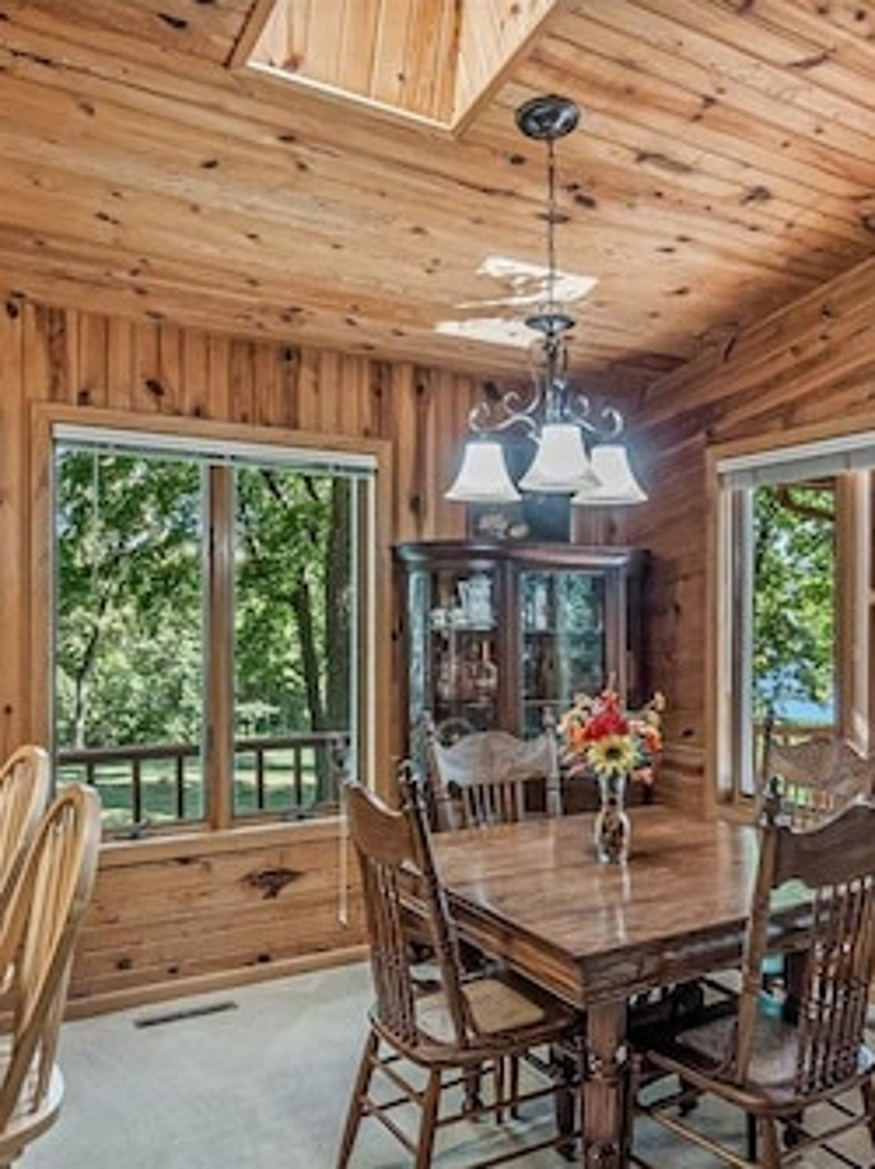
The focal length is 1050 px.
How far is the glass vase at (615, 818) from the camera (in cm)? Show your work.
Edges: (613, 773), (613, 864)
True size ≈ 25.0 cm
Size in pixels = 864 − 773 = 91 px
Distance from the camera = focal length × true size / size in pixels = 1050 × 25.0 / 91 = 288.5 cm
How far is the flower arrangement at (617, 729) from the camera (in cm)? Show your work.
Edges: (558, 734), (663, 734)
True size ≈ 28.0 cm
Size in pixels = 663 − 558 = 105 px
Distance from the camera = focal length × true size / size in pixels = 1050 × 28.0 / 105 = 280.0 cm
